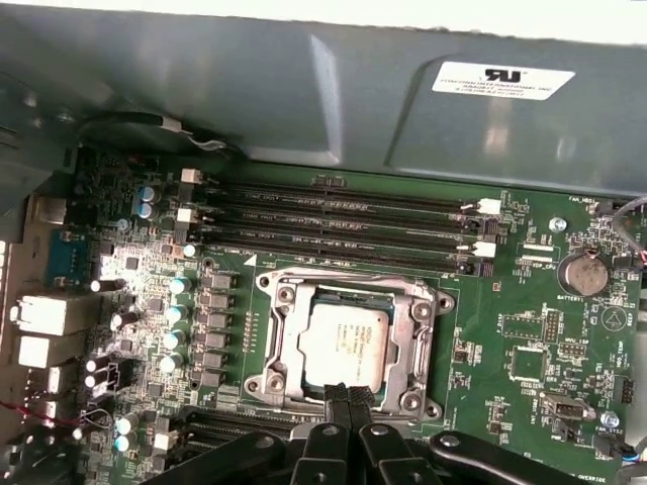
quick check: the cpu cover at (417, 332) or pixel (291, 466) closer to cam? Pixel (291, 466) is nearer the lens.
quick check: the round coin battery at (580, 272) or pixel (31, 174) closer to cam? Pixel (31, 174) is nearer the lens.
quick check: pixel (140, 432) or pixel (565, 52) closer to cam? Pixel (565, 52) is nearer the lens.
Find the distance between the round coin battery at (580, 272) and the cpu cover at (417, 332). My estimate is 8.6 cm.
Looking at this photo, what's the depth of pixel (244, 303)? 21.3 cm or so.
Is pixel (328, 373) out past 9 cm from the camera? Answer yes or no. yes
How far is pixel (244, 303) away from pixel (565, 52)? It's about 17.5 cm.
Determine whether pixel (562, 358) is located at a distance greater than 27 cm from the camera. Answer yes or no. no
